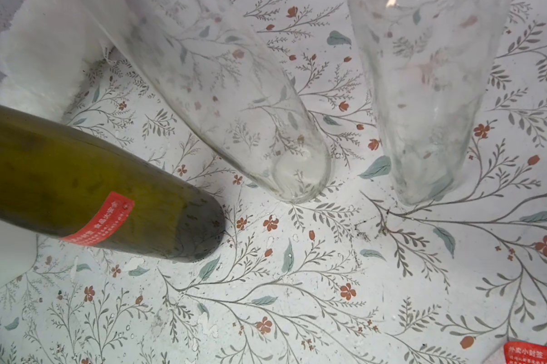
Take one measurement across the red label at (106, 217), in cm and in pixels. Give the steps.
Physical size ≈ 4.6 cm
Edges: (79, 244), (127, 198)
Size in pixels = sqrt((127 - 79)^2 + (244 - 198)^2) = 66 px
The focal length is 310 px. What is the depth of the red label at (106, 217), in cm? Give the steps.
Depth = focal length * physical size / size in pixels = 310 * 4.6 / 66 = 21.6 cm
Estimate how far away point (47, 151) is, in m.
0.189
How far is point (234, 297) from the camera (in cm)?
31.8
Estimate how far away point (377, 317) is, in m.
0.269
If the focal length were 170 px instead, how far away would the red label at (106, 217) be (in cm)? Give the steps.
Depth = focal length * physical size / size in pixels = 170 * 4.6 / 66 = 11.8 cm
